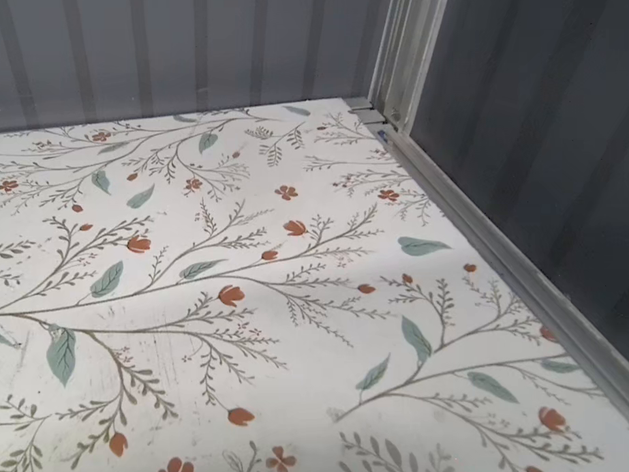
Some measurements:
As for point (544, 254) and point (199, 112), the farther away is point (199, 112).
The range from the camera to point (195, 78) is 0.453 m.
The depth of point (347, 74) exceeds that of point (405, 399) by 0.282 m.
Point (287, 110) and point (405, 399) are 0.295 m apart.
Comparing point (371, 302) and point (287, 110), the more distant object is point (287, 110).
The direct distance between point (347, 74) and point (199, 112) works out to 0.160 m.
